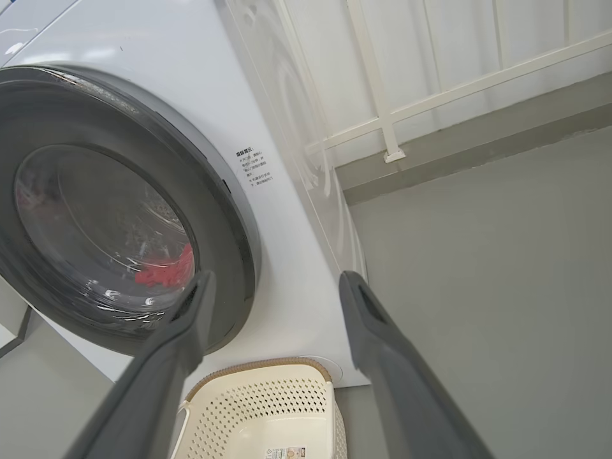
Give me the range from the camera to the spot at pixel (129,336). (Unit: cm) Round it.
About 50 cm.

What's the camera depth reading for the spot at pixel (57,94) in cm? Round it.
The camera is 29 cm from the spot at pixel (57,94).

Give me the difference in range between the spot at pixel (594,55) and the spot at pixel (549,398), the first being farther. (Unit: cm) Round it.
Approximately 69 cm.

